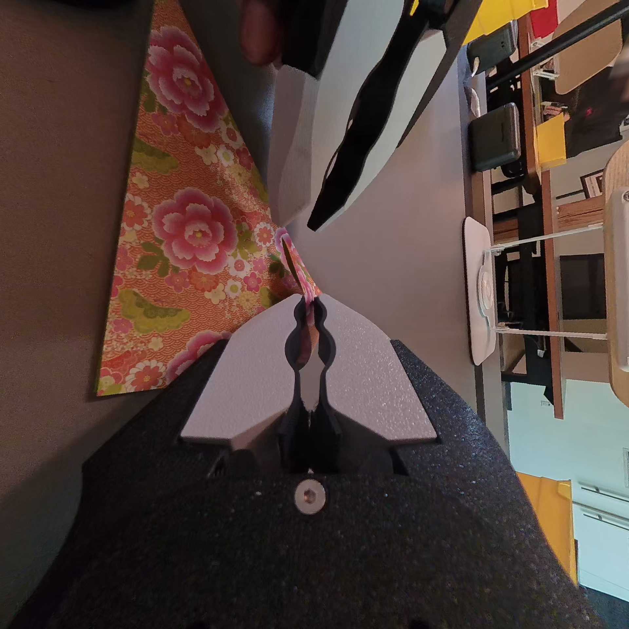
What is the true 3D distance from pixel (x=466, y=326) to the paper at (x=177, y=221)?
a. 39.8cm
b. 20.4cm
-> a
Quick one: pixel (x=44, y=467) nearer the lens than the paper at (x=177, y=221)?
a. Yes
b. No
-> a
Compute the depth of pixel (x=461, y=384) in camera coordinates.
a. 36.1cm
b. 21.4cm
c. 60.8cm
d. 12.7cm
-> a
Now determine: pixel (x=347, y=365) or pixel (x=625, y=282), which is farther from the camera?
a. pixel (x=347, y=365)
b. pixel (x=625, y=282)
-> b
From where the camera is, is pixel (x=472, y=328) the more distant one compared to pixel (x=149, y=165)?
a. No
b. Yes
-> b
Give the depth of pixel (x=466, y=326) relative to the camera.
a. 38.6cm
b. 60.7cm
-> a
How far is pixel (x=461, y=384) away from pixel (x=472, y=328)?
a. 8.7cm
b. 14.2cm
-> a
Quick check: how far is pixel (x=44, y=467) from pixel (x=625, y=282)?
a. 50.3cm
b. 23.3cm
-> a
